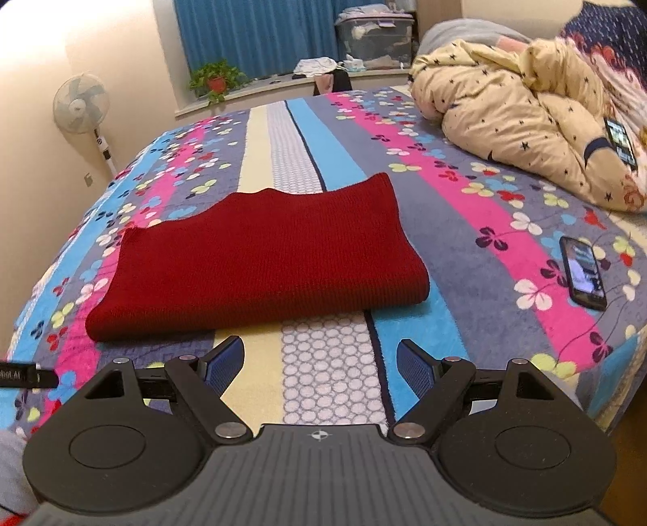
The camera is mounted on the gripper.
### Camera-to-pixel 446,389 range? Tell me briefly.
Pixel 446,389 sits about 0.072 m away.

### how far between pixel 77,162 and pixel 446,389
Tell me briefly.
Best guess: 2.397 m.

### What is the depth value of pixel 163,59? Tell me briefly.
It's roughly 1.473 m from the lens.

